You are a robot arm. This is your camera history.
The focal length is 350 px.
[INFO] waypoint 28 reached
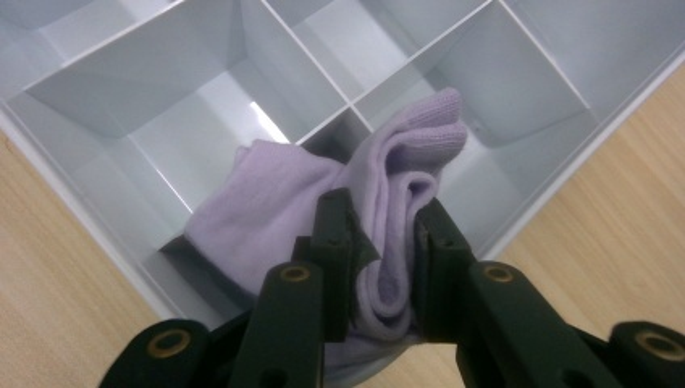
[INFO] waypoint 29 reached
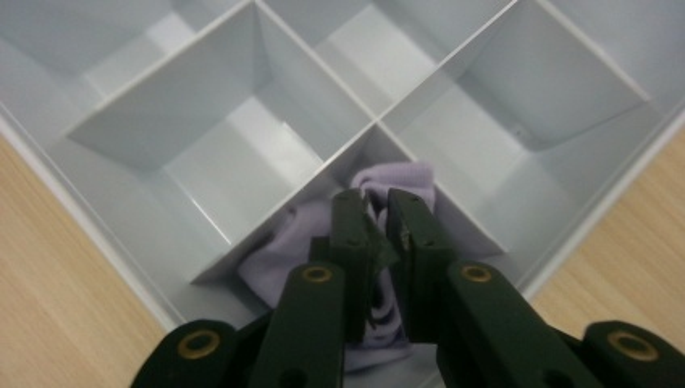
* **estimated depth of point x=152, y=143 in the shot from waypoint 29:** 14.3 cm
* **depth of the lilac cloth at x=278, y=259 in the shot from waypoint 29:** 11.0 cm
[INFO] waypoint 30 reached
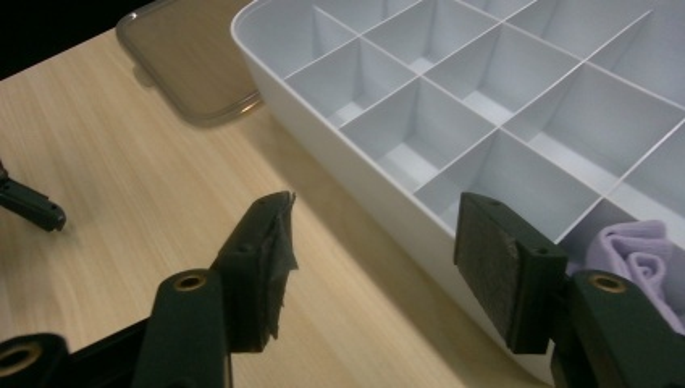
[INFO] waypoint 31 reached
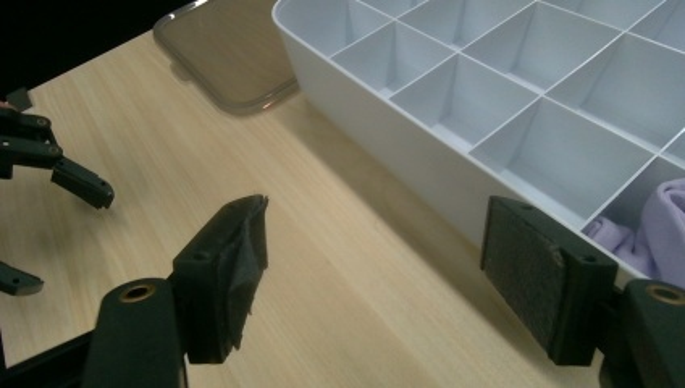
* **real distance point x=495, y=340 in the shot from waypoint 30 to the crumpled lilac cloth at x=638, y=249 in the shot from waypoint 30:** 7.9 cm
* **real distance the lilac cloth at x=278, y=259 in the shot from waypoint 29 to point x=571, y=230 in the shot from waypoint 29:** 8.3 cm
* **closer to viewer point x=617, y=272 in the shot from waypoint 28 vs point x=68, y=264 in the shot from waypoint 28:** point x=68, y=264 in the shot from waypoint 28
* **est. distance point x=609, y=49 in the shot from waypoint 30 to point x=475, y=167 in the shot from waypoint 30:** 12.7 cm
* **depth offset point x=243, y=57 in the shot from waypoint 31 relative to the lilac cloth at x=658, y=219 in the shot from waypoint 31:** 20.3 cm
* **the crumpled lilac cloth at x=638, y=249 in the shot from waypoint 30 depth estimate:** 15.0 cm
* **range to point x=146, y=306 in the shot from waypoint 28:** 15.1 cm
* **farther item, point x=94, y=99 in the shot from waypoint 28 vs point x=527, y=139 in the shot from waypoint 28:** point x=527, y=139 in the shot from waypoint 28
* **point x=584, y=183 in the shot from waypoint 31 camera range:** 20.5 cm
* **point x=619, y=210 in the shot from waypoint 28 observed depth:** 19.9 cm
